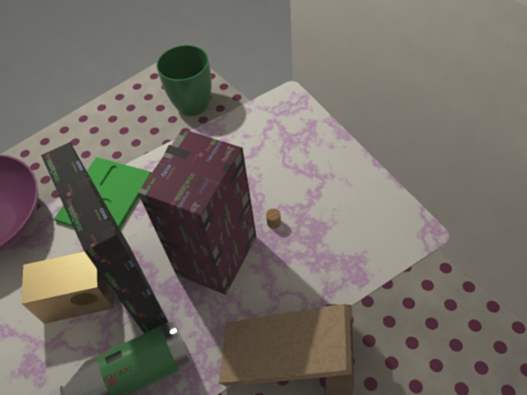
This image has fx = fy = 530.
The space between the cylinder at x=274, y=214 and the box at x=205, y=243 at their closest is 0.9 inches.
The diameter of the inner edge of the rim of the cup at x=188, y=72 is 3.1 inches.
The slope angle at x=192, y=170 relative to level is 0°.
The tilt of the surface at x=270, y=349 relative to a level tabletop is 27°.
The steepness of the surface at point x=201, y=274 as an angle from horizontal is 90°.
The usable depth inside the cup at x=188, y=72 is 3.5 inches.
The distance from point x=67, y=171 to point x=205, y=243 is 6.5 inches.
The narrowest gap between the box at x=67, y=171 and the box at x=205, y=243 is 1.5 inches.
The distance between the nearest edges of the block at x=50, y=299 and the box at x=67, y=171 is 0.2 inches.
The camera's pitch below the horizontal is 55°.
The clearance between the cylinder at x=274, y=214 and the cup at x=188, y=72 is 9.2 inches.
